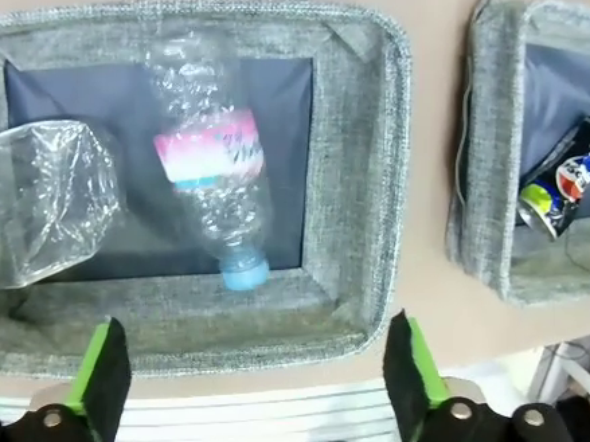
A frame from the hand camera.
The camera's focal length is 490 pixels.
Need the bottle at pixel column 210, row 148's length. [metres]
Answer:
0.174 metres.
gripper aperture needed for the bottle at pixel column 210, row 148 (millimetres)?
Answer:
59 millimetres.
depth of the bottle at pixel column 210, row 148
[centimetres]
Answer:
27.9 centimetres.
